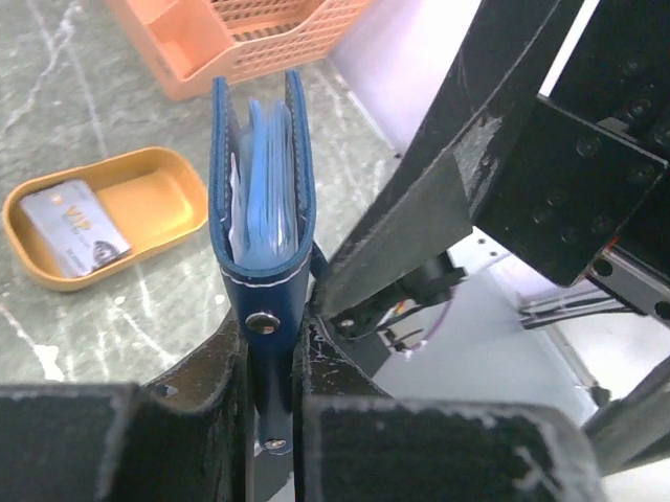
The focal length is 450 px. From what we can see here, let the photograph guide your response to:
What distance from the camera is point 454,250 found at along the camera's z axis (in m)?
0.52

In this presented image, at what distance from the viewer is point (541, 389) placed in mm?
802

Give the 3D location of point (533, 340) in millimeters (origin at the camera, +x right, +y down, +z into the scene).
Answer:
(356, 162, 840)

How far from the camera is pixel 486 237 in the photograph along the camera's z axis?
0.51 m

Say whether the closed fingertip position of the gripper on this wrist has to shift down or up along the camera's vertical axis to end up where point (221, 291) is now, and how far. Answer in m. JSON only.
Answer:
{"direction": "down", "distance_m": 0.027}

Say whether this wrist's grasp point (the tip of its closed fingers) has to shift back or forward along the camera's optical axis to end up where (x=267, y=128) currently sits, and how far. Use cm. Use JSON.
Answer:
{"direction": "back", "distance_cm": 3.7}

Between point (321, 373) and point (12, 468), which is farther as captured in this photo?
point (321, 373)

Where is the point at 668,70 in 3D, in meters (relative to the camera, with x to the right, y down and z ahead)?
(0.087, -0.047, 0.125)

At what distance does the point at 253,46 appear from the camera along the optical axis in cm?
56.0

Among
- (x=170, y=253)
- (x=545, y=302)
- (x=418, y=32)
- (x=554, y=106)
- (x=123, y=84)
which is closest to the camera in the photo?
(x=554, y=106)

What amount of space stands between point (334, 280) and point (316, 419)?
0.280 feet

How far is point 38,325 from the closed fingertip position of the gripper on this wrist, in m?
0.34

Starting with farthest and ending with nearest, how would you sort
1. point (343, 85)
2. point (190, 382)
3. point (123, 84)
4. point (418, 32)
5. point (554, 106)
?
point (343, 85)
point (418, 32)
point (123, 84)
point (554, 106)
point (190, 382)

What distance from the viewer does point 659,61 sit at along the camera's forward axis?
0.410ft

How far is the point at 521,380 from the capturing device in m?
0.78

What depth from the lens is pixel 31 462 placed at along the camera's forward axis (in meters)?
0.03

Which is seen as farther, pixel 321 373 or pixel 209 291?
pixel 209 291

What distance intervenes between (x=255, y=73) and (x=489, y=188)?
22.04 inches

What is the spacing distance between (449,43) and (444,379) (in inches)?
19.82

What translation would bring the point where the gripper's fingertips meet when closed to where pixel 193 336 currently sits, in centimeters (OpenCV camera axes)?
(-13.2, 7.1, 31.6)

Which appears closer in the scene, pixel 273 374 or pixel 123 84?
pixel 273 374

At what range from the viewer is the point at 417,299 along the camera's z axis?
1.790 ft

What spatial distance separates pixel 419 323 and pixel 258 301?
1.954 ft

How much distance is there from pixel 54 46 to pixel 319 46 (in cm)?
37.9

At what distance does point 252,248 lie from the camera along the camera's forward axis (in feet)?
0.29

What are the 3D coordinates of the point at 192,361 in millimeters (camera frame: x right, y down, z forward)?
(-28, 22, 87)

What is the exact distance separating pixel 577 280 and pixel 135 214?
1.427 ft
